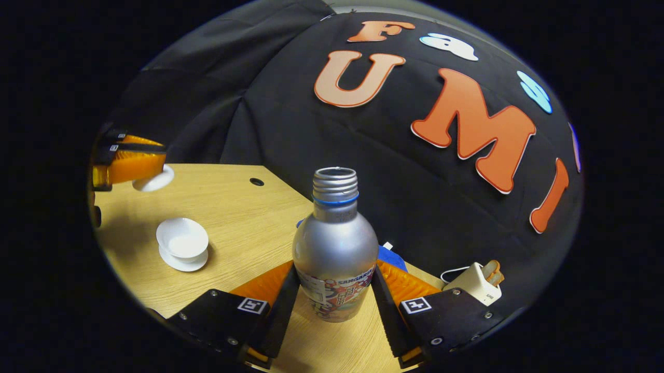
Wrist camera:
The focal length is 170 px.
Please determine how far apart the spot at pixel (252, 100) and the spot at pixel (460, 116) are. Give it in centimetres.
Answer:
84
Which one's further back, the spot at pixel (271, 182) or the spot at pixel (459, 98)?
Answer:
spot at pixel (271, 182)
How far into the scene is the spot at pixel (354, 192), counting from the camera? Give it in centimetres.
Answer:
9
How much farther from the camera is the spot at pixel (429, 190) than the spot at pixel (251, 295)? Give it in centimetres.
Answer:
32
